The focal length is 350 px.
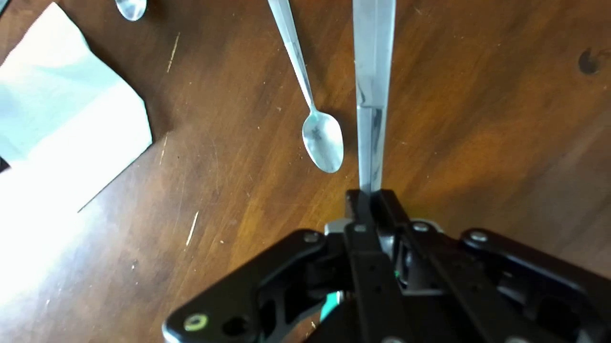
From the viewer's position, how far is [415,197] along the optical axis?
12.98 inches

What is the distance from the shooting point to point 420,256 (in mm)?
110

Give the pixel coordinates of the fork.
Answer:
(373, 71)

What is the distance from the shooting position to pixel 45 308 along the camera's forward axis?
45.2 centimetres

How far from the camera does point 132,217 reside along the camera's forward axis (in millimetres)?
383

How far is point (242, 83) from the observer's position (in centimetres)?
31.5

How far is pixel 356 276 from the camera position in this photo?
94 mm

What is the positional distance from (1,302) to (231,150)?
1.308 feet

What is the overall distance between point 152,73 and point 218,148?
9.0cm

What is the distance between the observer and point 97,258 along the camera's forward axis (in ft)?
1.346

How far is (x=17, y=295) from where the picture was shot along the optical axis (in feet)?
1.478

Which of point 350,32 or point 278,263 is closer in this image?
point 278,263

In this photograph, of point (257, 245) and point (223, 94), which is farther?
point (257, 245)

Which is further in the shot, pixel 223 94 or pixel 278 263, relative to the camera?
pixel 223 94

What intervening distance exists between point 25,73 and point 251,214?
254 mm

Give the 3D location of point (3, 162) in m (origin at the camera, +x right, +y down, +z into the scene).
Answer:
(-0.328, -0.013, 0.378)

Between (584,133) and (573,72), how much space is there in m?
0.052

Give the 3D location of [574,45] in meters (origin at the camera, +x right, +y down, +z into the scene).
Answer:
(0.205, -0.100, 0.269)
